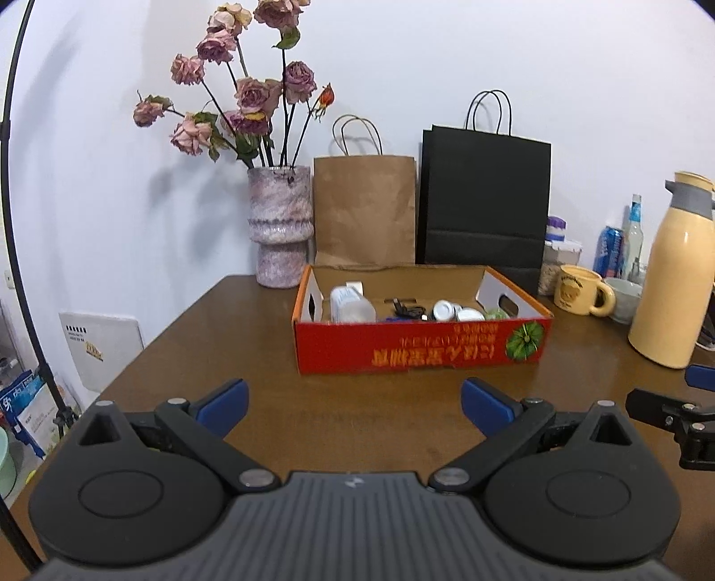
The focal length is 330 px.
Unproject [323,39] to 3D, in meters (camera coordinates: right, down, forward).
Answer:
(-0.070, -0.565, 0.567)

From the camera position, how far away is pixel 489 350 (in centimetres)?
39.1

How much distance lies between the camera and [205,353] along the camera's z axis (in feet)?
1.392

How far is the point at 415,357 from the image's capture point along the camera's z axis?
0.386 m

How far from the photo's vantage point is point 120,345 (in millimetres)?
868

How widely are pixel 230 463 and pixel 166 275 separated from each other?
87.1cm

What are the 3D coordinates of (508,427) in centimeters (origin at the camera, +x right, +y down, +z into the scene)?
(4.1, 3.5, 7.8)

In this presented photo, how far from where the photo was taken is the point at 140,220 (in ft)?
2.404

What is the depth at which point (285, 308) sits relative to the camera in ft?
1.889

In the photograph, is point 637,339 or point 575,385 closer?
point 575,385

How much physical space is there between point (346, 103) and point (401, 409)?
0.609 meters

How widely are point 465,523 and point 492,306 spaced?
55.3 centimetres

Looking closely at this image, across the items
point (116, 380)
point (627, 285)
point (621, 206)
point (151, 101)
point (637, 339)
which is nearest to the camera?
point (116, 380)

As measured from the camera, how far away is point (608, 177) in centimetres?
63.4

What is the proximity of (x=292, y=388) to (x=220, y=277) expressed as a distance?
0.519 meters

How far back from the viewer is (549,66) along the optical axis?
1.796 feet

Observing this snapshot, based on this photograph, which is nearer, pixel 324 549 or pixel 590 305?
pixel 324 549
